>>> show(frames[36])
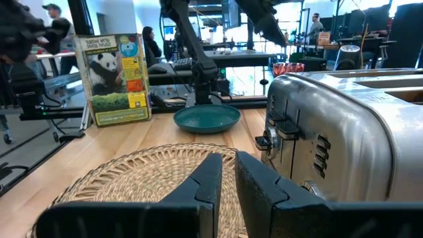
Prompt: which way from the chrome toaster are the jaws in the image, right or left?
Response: Left

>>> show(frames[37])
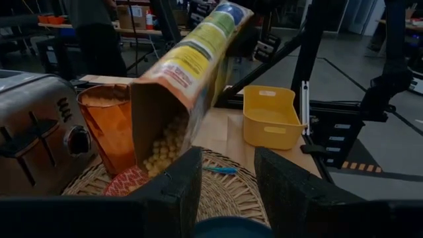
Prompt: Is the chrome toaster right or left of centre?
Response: Left

